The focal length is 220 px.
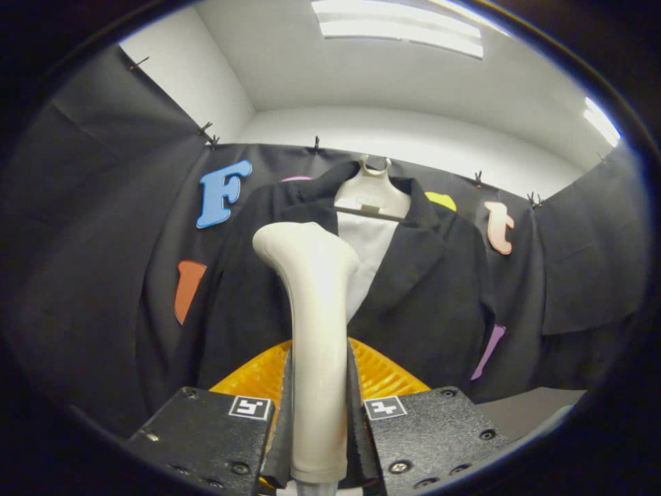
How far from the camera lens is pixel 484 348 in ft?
0.785

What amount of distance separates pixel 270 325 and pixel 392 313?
5.46 inches

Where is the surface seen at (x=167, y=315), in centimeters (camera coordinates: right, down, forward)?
(-67.4, 31.8, 69.3)

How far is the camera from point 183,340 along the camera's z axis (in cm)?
21.9

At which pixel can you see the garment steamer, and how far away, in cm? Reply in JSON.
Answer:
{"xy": [316, 323], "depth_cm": 11.9}

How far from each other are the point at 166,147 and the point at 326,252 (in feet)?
3.375

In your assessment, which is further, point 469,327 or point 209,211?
point 209,211

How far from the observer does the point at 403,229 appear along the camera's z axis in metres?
0.281

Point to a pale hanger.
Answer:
(374, 192)

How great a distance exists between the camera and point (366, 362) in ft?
0.344

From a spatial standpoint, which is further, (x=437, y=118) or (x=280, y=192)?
(x=437, y=118)

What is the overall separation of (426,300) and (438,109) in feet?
6.439

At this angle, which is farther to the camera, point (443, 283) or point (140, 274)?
point (140, 274)

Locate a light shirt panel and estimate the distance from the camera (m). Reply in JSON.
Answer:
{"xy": [367, 249], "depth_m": 0.275}

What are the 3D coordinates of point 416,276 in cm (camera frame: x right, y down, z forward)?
(10.3, 3.9, 24.9)

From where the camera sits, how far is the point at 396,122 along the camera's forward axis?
4.567ft

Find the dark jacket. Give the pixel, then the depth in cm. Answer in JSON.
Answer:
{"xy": [427, 296], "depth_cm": 24.9}

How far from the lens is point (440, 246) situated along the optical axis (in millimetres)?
272

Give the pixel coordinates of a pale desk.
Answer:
[531, 407]

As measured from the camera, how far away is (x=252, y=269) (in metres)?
0.259

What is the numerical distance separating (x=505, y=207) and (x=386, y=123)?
3.694ft

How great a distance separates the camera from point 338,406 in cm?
8.6
